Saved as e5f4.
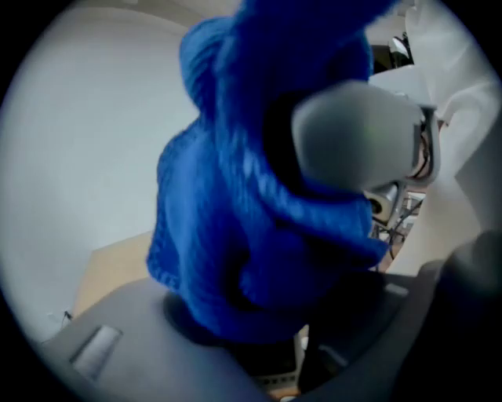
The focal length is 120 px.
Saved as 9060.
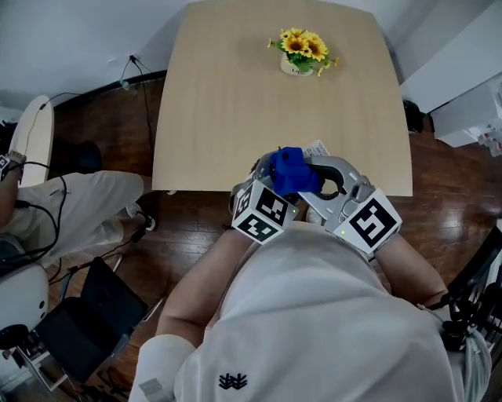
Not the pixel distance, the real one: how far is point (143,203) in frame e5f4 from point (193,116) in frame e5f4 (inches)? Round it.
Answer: 31
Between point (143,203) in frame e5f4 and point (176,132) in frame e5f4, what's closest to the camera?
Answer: point (143,203) in frame e5f4
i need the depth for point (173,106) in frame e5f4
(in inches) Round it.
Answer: 26
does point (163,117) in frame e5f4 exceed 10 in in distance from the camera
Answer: Yes.
